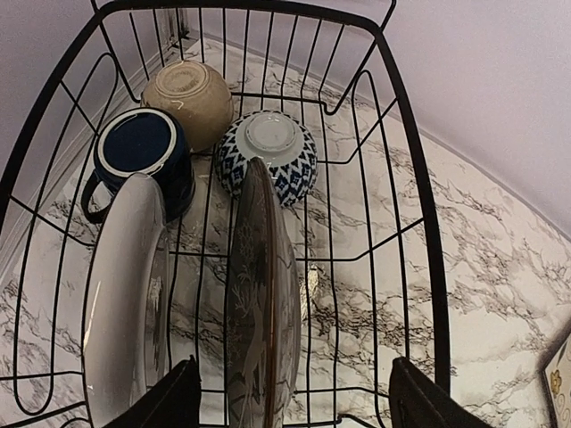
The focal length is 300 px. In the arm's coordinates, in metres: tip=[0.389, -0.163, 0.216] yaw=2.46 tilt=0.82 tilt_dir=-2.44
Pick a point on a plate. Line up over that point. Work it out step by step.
Plate: at (128, 293)
Where the gripper would land: (254, 347)
Gap right in the picture ~ -0.068 m
Gap up in the picture ~ 0.028 m
Picture right, in the arm's axes = (cos(yaw), sin(yaw)) = (cos(2.46), sin(2.46)) = (-0.777, 0.630)
Picture up, in the arm's axes = (-sin(yaw), cos(yaw)) = (-0.630, -0.777)
Move = gap right * picture right + gap up * picture up = -0.068 * (-0.777, 0.630) + 0.028 * (-0.630, -0.777) = (0.035, -0.065) m
Goal = tip + move = (0.389, -0.163) + (0.035, -0.065) = (0.424, -0.228) m
Distance to move = sqrt(0.035**2 + (-0.065)**2) = 0.074 m
Already lined up (within 0.02 m)? 0.074 >= 0.02, so no
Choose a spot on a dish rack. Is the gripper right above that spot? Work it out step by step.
Dish rack: at (302, 42)
Where the gripper would land: (254, 347)
Gap right in the picture ~ 0.050 m
Gap up in the picture ~ 0.411 m
Picture right, in the arm's axes = (cos(yaw), sin(yaw)) = (cos(2.46), sin(2.46)) = (-0.777, 0.630)
Picture up, in the arm's axes = (-sin(yaw), cos(yaw)) = (-0.630, -0.777)
Move = gap right * picture right + gap up * picture up = 0.050 * (-0.777, 0.630) + 0.411 * (-0.630, -0.777) = (-0.298, -0.288) m
Goal = tip + move = (0.389, -0.163) + (-0.298, -0.288) = (0.091, -0.451) m
Distance to move = sqrt((-0.298)**2 + (-0.288)**2) = 0.414 m
Lined up (within 0.02 m)? 0.414 >= 0.02, so no
